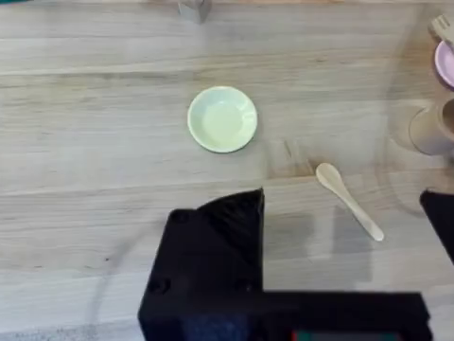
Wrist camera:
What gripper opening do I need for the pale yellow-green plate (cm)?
Around 8cm.
